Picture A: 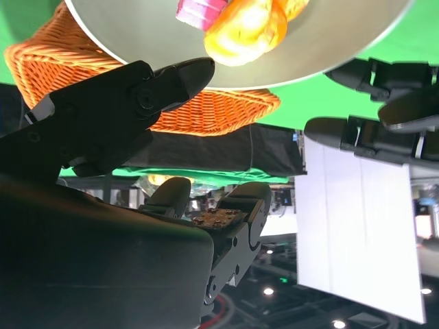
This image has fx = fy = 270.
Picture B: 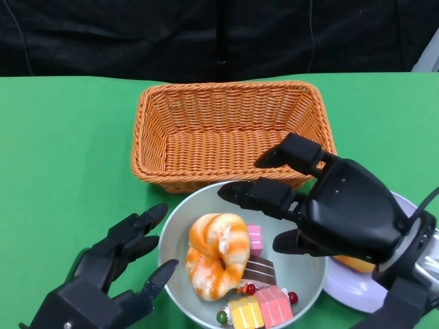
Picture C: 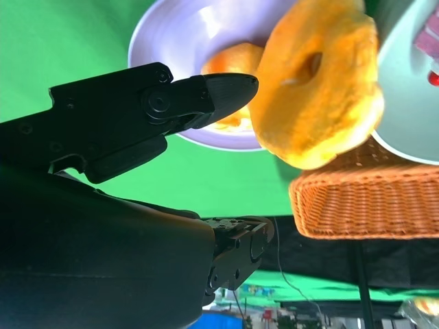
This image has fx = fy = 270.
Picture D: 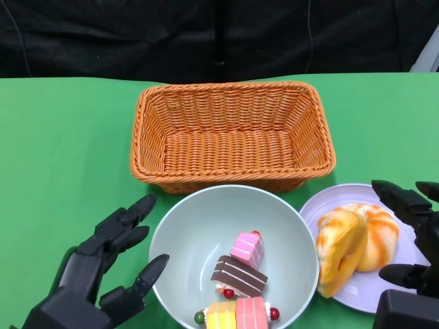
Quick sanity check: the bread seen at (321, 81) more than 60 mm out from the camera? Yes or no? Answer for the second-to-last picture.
yes

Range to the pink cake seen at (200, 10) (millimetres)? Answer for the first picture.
Looks like 187 mm.

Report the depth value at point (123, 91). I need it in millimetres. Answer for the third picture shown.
The depth is 77 mm.

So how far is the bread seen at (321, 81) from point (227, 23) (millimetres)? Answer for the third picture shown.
Roughly 110 mm.

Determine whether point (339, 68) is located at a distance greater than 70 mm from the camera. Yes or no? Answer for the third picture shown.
yes

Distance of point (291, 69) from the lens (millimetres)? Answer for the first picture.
About 253 mm from the camera.

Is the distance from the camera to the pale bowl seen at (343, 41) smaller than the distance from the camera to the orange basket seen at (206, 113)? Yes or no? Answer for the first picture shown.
yes

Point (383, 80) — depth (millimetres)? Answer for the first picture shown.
The depth is 225 mm.

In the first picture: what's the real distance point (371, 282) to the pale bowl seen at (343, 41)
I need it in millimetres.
I'd say 2320 mm.

